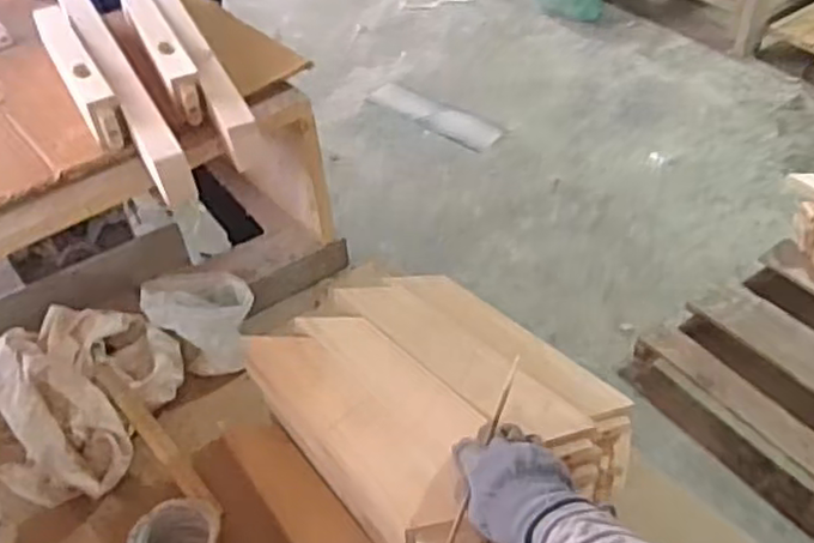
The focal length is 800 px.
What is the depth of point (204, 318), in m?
0.904
